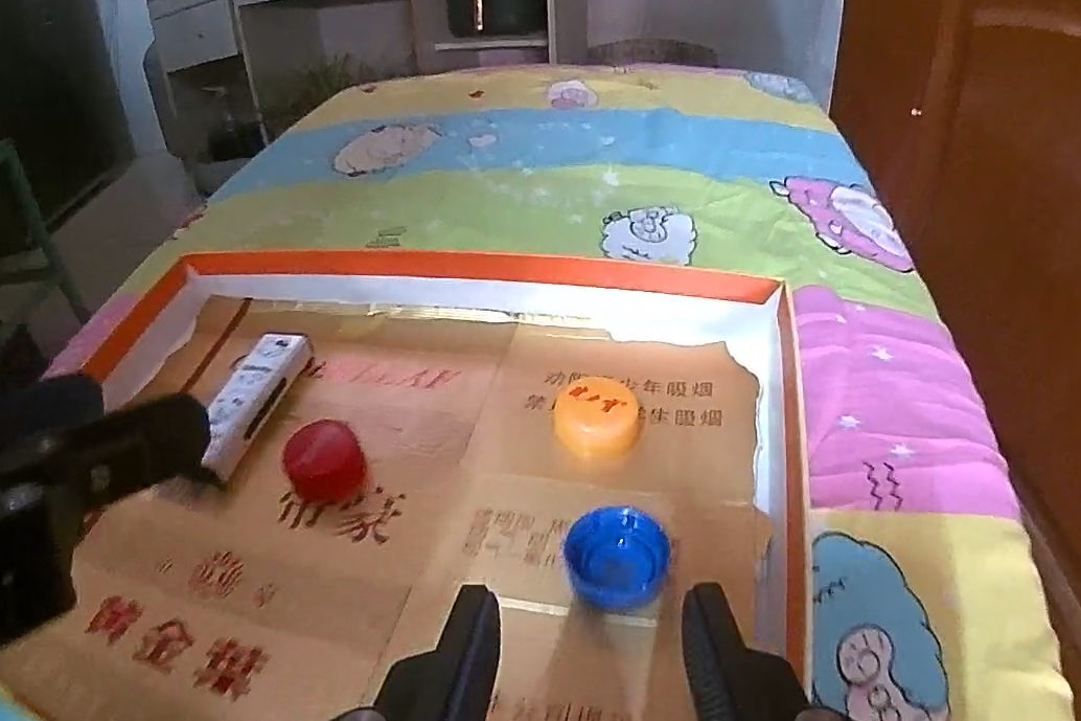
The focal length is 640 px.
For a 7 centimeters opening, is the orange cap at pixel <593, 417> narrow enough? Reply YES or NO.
YES
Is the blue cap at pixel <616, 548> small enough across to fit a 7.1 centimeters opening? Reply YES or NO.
YES
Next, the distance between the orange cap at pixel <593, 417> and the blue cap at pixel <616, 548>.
About 5.4 centimeters.
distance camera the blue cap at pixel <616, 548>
About 18.4 centimeters.
